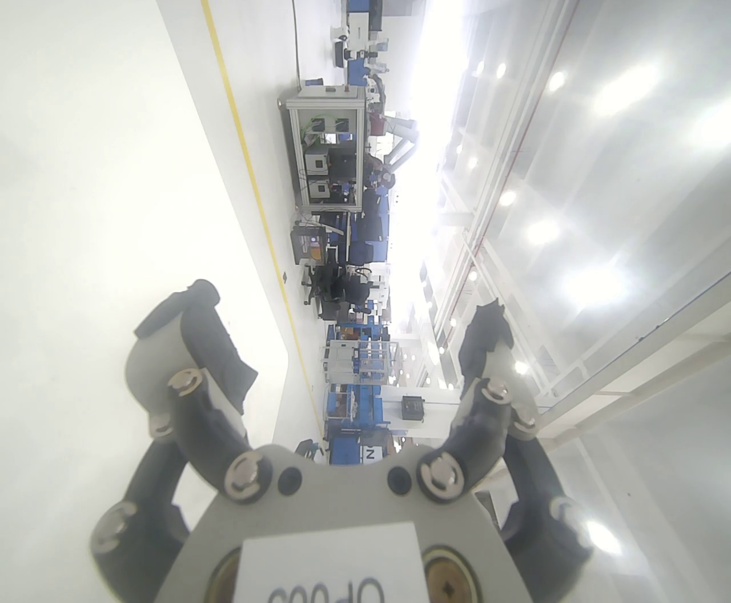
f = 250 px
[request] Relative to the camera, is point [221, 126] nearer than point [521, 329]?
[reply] yes
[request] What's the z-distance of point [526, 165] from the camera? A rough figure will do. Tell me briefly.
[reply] 4.9 m, roughly.
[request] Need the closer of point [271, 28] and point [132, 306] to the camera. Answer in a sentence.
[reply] Point [132, 306] is nearer the lens.
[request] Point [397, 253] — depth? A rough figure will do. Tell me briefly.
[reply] 6.8 m from the camera.
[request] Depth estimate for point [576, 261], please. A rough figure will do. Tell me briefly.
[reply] Roughly 4.0 m.
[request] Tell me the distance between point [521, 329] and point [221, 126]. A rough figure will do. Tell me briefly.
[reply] Estimated: 5.8 m.
